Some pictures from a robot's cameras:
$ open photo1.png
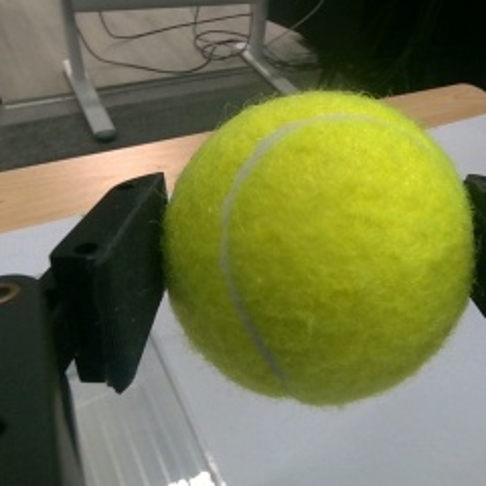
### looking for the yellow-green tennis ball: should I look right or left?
Right

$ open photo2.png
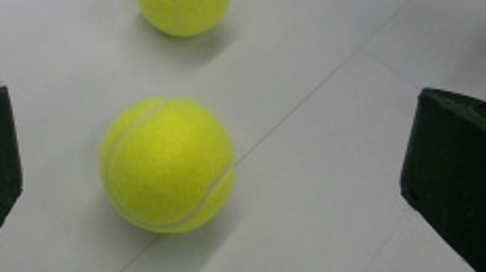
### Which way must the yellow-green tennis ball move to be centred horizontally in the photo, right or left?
Right

